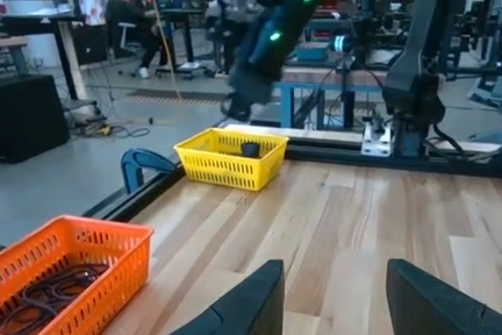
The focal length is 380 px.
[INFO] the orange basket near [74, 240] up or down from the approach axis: down
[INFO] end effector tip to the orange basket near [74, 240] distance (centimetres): 37.5
